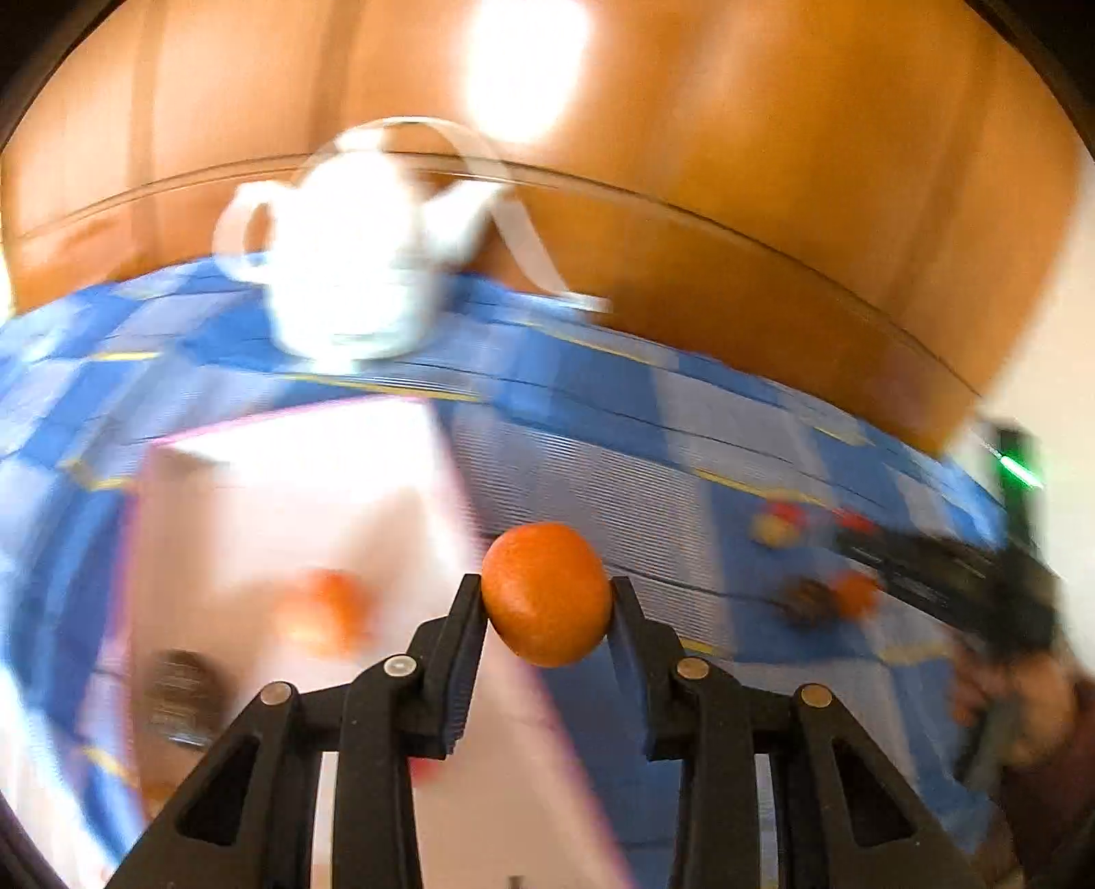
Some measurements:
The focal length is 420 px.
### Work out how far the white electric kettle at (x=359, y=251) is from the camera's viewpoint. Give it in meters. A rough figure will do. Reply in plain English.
In camera coordinates, the white electric kettle at (x=359, y=251) has a depth of 0.25 m.

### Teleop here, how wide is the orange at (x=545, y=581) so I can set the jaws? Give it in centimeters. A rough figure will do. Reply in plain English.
The orange at (x=545, y=581) has a width of 3 cm.

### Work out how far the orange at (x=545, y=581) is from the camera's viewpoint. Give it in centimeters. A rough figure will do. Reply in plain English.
Seen from the camera, the orange at (x=545, y=581) lies at a depth of 10 cm.

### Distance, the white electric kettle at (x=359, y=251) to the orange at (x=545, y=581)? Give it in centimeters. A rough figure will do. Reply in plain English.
Taking depth into account, the white electric kettle at (x=359, y=251) and the orange at (x=545, y=581) are 27 cm apart.

